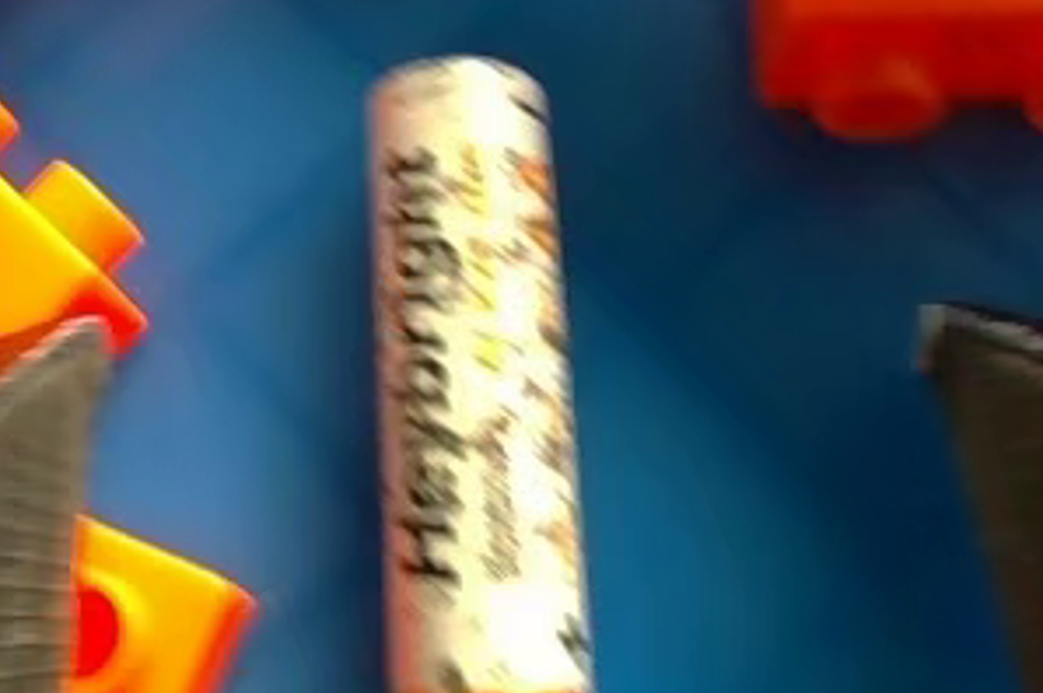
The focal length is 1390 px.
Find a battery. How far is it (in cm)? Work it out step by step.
Location: (474, 432)
Edge pixels: (379, 401), (572, 393)
Apparent size = √((572 − 379)² + (401 − 393)²) = 193 px
Physical size ≈ 1.4 cm
Distance = focal length × physical size ÷ apparent size = 1390 × 1.4 ÷ 193 = 10.1 cm
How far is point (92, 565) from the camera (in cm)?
10.3
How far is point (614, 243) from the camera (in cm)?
11.2
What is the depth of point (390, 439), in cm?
10.2
